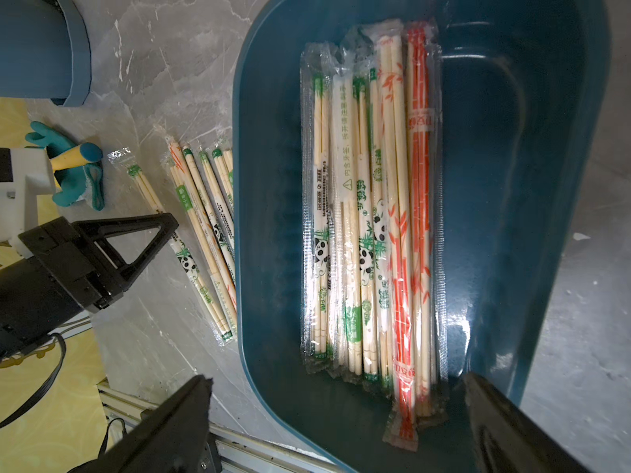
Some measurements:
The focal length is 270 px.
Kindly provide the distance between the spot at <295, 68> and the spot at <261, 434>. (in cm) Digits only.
34.8

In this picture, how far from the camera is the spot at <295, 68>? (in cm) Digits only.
16.8

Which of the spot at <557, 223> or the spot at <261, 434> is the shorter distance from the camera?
spot at <557, 223>

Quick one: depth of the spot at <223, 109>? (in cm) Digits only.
25.7

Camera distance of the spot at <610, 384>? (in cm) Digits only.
13.7

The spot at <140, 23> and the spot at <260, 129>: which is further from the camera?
spot at <140, 23>

